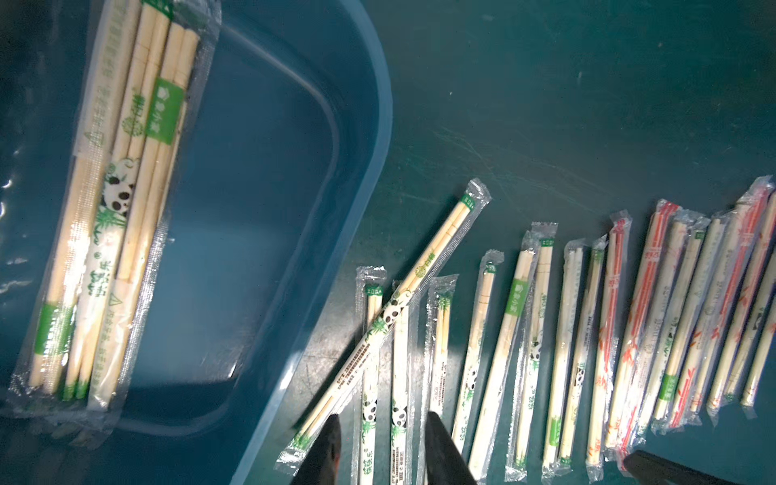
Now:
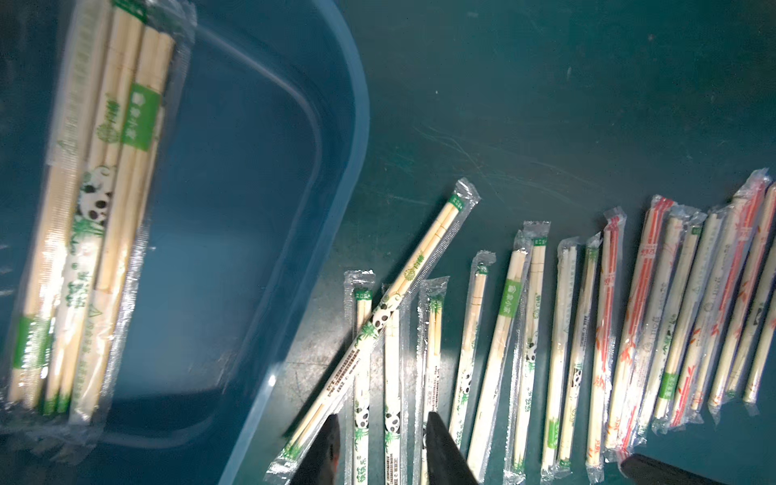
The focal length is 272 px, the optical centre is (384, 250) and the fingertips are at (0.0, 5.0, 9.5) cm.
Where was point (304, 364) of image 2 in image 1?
[315, 357]
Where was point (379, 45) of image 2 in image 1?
[397, 46]
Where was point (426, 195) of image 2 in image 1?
[437, 194]
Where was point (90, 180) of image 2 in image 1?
[114, 172]
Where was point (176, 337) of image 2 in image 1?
[192, 327]
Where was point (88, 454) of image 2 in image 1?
[105, 439]
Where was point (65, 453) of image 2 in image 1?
[83, 438]
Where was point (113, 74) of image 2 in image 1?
[139, 69]
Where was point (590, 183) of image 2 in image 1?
[597, 186]
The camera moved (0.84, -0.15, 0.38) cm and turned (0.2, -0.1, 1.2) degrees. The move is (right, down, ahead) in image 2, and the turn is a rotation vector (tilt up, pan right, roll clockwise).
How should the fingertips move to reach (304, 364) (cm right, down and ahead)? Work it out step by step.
In image 1: (315, 357)
Lens distortion: small
Corrected for the turn = (315, 357) rotated by (-0.2, 0.1, -1.2) degrees = (318, 359)
Parallax in x = 318 - 304 = 14 px
Pixels from centre = 318 - 384 = -66 px
Depth = (focal length × move right - pixels from centre × move ahead) / parallax = (272 × 0.84 - (-66) × 0.38) / 14 = (228.48 - (-25.08)) / 14 = 253.56 / 14 = 18.1 cm
Right of the camera ≈ -5.3 cm
Down from the camera ≈ 7.1 cm
Offset = (right, down, depth) - fingertips = (-5.3, 7.1, 18.1) - (0.0, 5.0, 9.5) = (-5.3, 2.1, 8.6) cm
Between the fingers? no
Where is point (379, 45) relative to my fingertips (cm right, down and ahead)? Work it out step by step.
In image 1: (397, 46)
Lens distortion: small, but non-square pixels can throw off triangulation
Depth by eye ≈ 15.9 cm
Right of the camera ≈ -0.3 cm
Down from the camera ≈ -11.3 cm
Offset = (right, down, depth) - fingertips = (-0.3, -11.3, 15.9) - (0.0, 5.0, 9.5) = (-0.3, -16.3, 6.4) cm
Between the fingers? no
